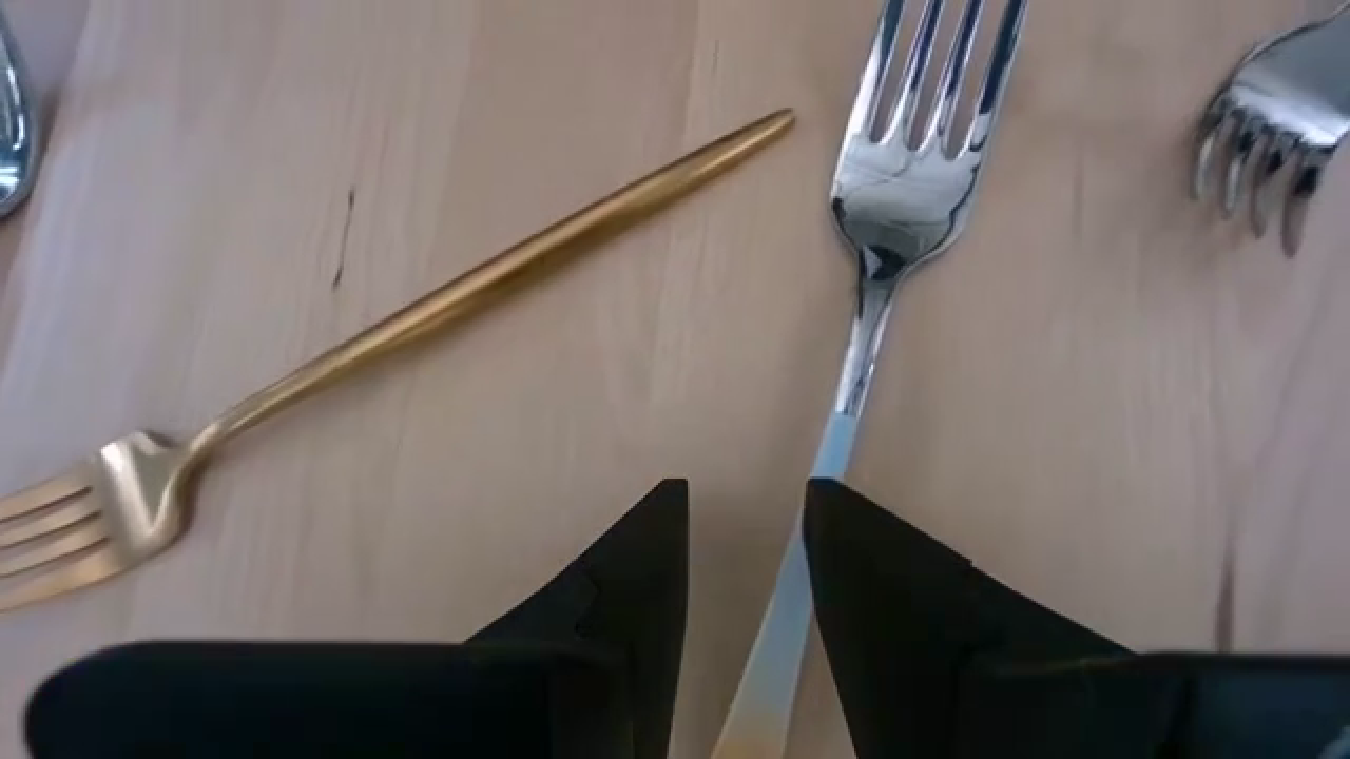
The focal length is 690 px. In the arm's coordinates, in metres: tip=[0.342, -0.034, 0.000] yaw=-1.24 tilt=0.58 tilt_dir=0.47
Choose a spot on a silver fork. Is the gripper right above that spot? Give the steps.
Silver fork: at (901, 197)
Where the gripper would land: (744, 508)
Offset right in the picture ≈ 0.031 m
Offset up in the picture ≈ 0.056 m
Picture right, in the arm's axes = (cos(yaw), sin(yaw)) = (cos(-1.24), sin(-1.24)) = (0.325, -0.946)
Picture up, in the arm's axes = (-sin(yaw), cos(yaw)) = (0.946, 0.325)
Move = offset right × picture right + offset up × picture up = 0.031 × (0.325, -0.946) + 0.056 × (0.946, 0.325) = (0.063, -0.011) m
Goal = tip + move = (0.342, -0.034) + (0.063, -0.011) = (0.405, -0.045) m
Distance to move = √(0.063² + (-0.011)²) = 0.064 m
Lined up (within 0.02 m)? 0.064 ≥ 0.02, so no
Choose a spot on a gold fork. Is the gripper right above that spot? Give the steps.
Gold fork: at (100, 517)
Where the gripper would land: (744, 508)
Offset right in the picture ≈ -0.124 m
Offset up in the picture ≈ -0.001 m
Picture right, in the arm's axes = (cos(yaw), sin(yaw)) = (cos(-1.24), sin(-1.24)) = (0.325, -0.946)
Picture up, in the arm's axes = (-sin(yaw), cos(yaw)) = (0.946, 0.325)
Move = offset right × picture right + offset up × picture up = -0.124 × (0.325, -0.946) + (-0.001) × (0.946, 0.325) = (-0.041, 0.117) m
Goal = tip + move = (0.342, -0.034) + (-0.041, 0.117) = (0.301, 0.083) m
Distance to move = √((-0.041)² + 0.117²) = 0.124 m
Lined up (within 0.02 m)? 0.124 ≥ 0.02, so no
